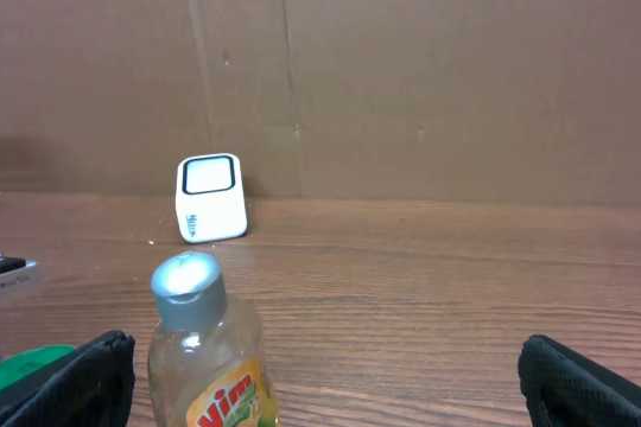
The bottle stays put while the white barcode scanner is moved to it. Is that move closer to the camera or farther from the camera?
A. closer
B. farther
A.
Given a maximum jaw aperture of 20 centimeters, is the white barcode scanner too wide to be grasped between the jaws?
A. No
B. Yes
A.
what sideways direction should the white barcode scanner move in to be centred in the image horizontally?
A. right
B. left
A.
